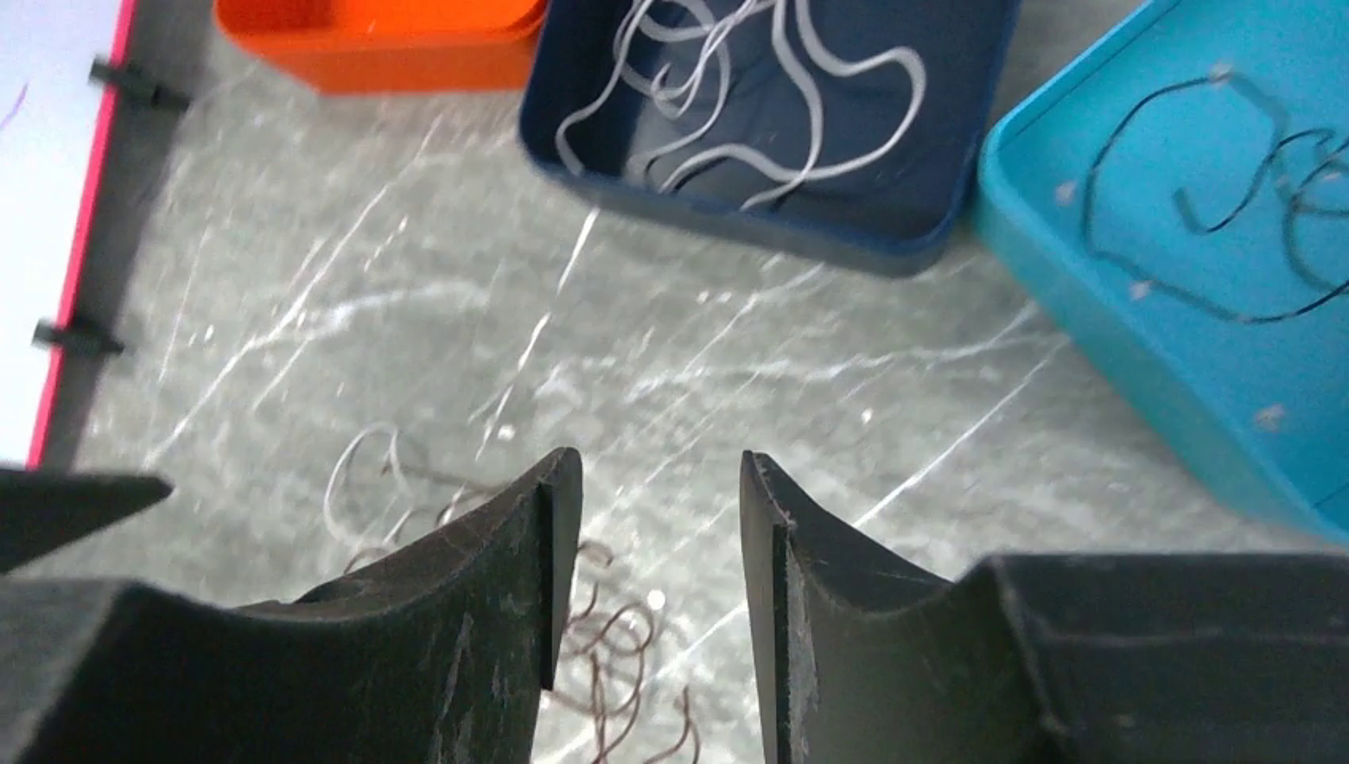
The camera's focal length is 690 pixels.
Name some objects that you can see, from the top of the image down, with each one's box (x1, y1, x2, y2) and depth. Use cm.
1. light blue bin: [975, 0, 1349, 543]; 28.5 cm
2. white board: [0, 0, 134, 466]; 37.9 cm
3. dark blue bin: [520, 0, 1020, 275]; 30.4 cm
4. white cable: [660, 0, 927, 209]; 28.4 cm
5. white cable: [741, 0, 824, 210]; 30.8 cm

